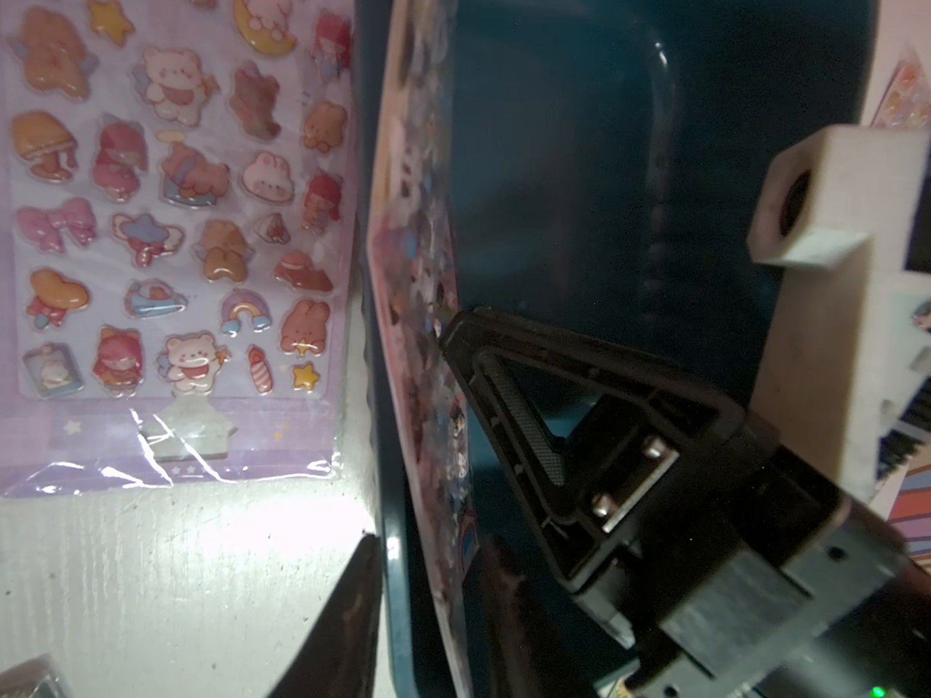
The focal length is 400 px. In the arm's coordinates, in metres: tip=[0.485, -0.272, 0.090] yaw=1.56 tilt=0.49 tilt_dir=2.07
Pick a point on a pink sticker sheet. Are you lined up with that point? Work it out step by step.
Pink sticker sheet: pixel (169, 124)
Going straight down, the gripper lands at: (414, 535)
Error right in the picture ~ -0.050 m
Error up in the picture ~ 0.099 m
Picture right, in the arm's axes = (cos(yaw), sin(yaw)) = (cos(1.56), sin(1.56)) = (0.011, 1.000)
Picture up, in the arm's axes = (-sin(yaw), cos(yaw)) = (-1.000, 0.011)
Move = error right * picture right + error up * picture up = -0.050 * (0.011, 1.000) + 0.099 * (-1.000, 0.011) = (-0.100, -0.049) m
Goal = tip + move = (0.485, -0.272) + (-0.100, -0.049) = (0.385, -0.321) m
Distance to move = sqrt((-0.100)**2 + (-0.049)**2) = 0.111 m
Lined up (within 0.02 m)? 0.111 >= 0.02, so no
